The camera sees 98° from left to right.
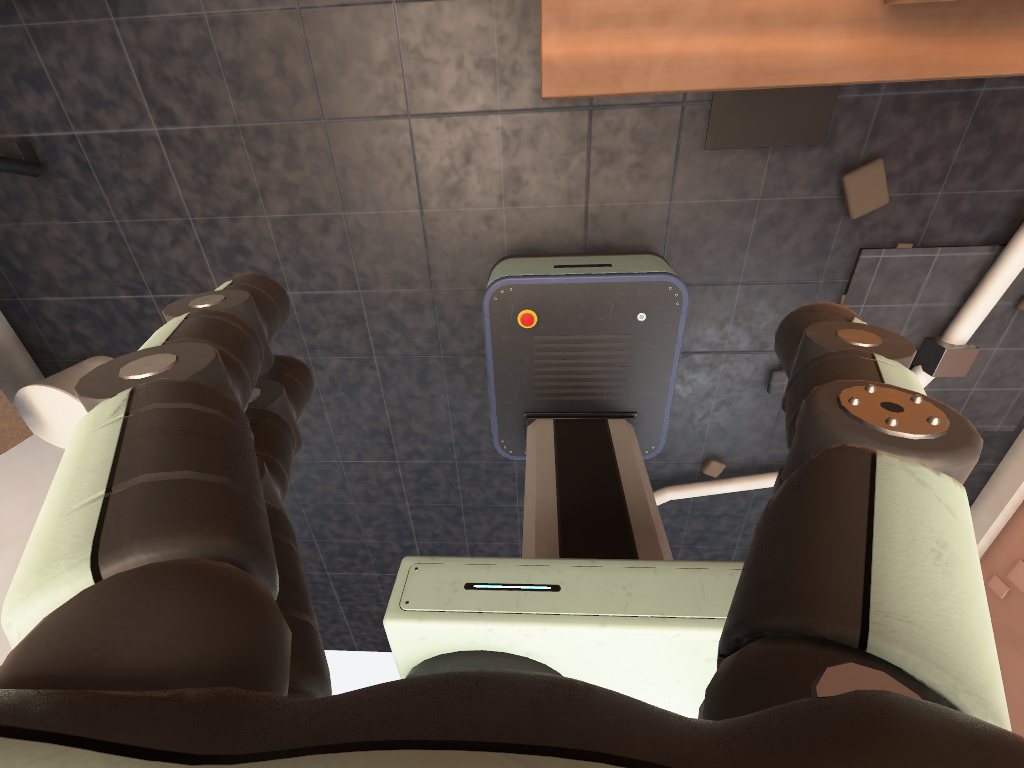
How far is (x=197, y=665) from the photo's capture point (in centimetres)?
4.1

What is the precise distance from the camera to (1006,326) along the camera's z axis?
1.273 meters

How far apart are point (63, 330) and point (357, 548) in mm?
1284

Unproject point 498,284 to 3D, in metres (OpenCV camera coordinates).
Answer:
(-0.031, -0.231, 1.038)

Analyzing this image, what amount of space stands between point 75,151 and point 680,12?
5.115 ft

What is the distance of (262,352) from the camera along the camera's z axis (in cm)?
12.1

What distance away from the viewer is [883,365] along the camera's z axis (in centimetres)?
10.3

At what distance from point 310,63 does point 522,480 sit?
138.5cm

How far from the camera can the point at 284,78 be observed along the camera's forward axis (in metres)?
1.073

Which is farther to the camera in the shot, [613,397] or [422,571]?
[613,397]

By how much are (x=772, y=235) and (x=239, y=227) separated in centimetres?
146.4

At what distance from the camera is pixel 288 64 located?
3.473ft

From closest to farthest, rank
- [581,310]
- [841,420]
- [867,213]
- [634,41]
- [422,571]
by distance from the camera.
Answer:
[841,420] < [634,41] < [422,571] < [581,310] < [867,213]

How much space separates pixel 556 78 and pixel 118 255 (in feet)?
5.007

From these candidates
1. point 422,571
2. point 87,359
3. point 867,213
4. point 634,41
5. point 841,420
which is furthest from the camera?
point 87,359

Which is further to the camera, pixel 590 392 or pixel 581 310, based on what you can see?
pixel 590 392

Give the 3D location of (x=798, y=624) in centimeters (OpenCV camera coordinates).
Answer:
(3.4, 2.9, 5.3)

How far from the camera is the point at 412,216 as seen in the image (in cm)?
122.0

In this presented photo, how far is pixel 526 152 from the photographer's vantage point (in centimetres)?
112.6

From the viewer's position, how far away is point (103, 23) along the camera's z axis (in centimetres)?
103.7

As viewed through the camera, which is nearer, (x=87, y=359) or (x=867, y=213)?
(x=867, y=213)

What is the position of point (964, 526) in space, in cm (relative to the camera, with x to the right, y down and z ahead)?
(6.7, 2.1, 6.6)

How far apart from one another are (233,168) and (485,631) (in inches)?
51.75
